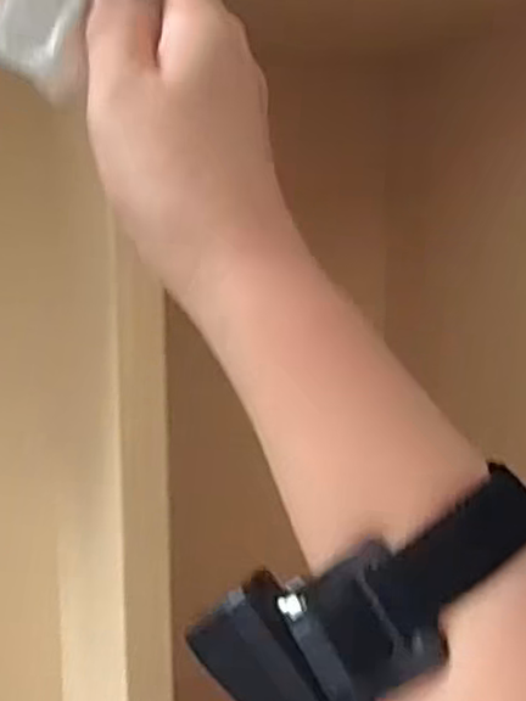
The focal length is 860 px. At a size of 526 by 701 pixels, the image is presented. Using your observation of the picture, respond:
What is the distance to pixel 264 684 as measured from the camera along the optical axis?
0.265m

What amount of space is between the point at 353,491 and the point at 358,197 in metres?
0.468

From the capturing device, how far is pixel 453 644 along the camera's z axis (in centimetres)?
21.9

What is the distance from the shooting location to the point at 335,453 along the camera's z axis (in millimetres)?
236

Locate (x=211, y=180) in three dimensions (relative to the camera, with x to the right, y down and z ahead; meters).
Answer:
(-0.015, -0.049, 0.245)

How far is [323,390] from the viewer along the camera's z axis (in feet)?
0.781

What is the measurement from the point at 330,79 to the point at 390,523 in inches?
17.94

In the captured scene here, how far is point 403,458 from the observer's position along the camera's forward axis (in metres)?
0.233

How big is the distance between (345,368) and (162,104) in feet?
0.310

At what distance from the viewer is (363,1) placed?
0.569m

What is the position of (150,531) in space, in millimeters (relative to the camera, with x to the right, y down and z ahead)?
(-42, 67, 322)

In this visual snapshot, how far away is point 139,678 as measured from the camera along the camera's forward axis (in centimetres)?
32.7

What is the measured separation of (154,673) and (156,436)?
9.3cm

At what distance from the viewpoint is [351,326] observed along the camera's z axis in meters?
0.240

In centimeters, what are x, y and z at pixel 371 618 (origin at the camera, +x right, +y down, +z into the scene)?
(2.8, 6.9, 22.4)

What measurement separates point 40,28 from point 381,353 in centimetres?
15.3

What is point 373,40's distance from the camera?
58.9 cm
